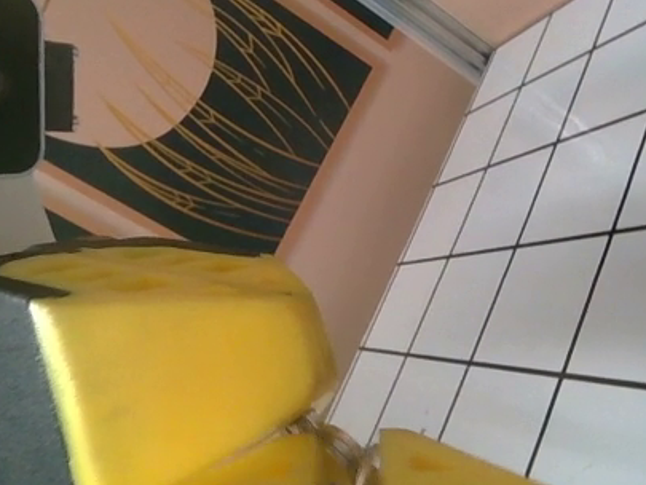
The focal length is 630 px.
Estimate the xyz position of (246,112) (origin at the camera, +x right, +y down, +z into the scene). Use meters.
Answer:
(-0.089, -0.151, 0.733)

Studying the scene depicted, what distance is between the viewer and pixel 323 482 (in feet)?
0.252

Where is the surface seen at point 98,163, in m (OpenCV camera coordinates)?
(-0.238, -0.084, 0.671)

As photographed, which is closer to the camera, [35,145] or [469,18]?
[35,145]

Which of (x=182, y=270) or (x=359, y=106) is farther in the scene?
(x=359, y=106)

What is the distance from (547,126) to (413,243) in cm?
19.3

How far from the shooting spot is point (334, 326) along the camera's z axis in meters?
0.724

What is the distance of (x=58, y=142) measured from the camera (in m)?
0.660

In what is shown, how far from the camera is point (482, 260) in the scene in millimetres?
531

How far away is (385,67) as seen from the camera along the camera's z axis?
2.622ft

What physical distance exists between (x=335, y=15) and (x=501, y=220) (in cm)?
38.8

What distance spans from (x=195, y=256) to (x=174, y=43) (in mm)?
646

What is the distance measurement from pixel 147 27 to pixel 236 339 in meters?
0.689

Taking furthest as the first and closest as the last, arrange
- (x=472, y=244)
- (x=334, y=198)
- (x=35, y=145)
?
(x=334, y=198)
(x=472, y=244)
(x=35, y=145)

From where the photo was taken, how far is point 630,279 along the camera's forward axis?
0.367m

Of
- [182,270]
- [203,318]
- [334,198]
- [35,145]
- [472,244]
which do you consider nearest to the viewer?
[203,318]

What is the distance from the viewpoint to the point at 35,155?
0.482 feet

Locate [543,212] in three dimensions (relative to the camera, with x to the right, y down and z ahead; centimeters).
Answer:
(17.1, -2.3, 48.5)

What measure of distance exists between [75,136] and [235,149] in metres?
0.171

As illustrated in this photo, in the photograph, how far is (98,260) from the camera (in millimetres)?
119

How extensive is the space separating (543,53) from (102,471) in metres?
0.644

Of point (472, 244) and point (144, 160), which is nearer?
point (472, 244)

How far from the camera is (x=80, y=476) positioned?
86 millimetres
